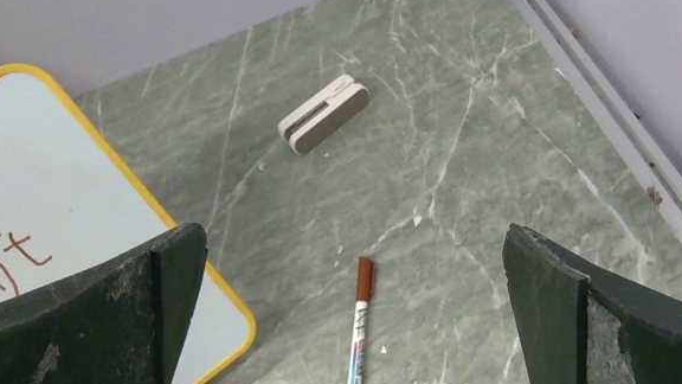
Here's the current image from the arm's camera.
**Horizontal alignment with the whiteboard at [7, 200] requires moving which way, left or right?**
Looks like left.

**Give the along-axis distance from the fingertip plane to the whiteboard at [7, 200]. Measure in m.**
Estimated 0.134 metres.

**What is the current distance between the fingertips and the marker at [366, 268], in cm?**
That's about 32.0 centimetres.

